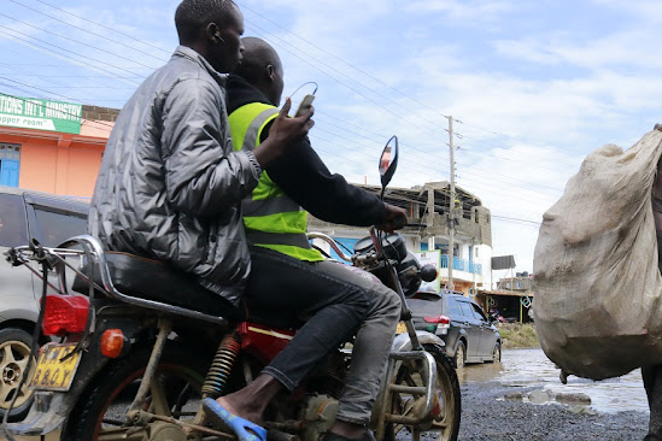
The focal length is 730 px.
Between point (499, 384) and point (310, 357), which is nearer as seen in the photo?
point (310, 357)

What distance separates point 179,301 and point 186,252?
0.61ft

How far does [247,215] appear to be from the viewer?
2.99 m

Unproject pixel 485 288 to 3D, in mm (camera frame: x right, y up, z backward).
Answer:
(10872, -4816, -52178)

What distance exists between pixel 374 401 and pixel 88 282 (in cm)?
140

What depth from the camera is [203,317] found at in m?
2.69

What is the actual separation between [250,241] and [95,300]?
0.69m

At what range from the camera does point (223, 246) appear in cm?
265

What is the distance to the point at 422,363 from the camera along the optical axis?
3856mm

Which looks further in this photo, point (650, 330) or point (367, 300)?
point (650, 330)

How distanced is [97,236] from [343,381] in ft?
4.21

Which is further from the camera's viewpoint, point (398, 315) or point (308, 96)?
point (398, 315)

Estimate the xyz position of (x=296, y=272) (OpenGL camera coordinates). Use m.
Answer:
(-0.14, -0.21, -2.91)

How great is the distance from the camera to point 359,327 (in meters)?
3.15

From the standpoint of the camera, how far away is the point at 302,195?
9.84 ft

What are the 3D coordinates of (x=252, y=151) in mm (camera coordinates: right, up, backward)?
(-301, 266, -2778)

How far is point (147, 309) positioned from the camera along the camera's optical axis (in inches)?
102

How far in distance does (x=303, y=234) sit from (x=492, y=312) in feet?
144

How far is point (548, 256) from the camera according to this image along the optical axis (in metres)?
3.97

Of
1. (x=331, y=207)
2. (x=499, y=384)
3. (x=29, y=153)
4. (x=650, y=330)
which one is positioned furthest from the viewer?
(x=29, y=153)

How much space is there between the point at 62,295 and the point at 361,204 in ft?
4.31

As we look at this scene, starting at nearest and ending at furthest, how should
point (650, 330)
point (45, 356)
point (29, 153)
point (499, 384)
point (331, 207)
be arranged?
point (45, 356) → point (331, 207) → point (650, 330) → point (499, 384) → point (29, 153)

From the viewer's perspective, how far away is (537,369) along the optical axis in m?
15.2
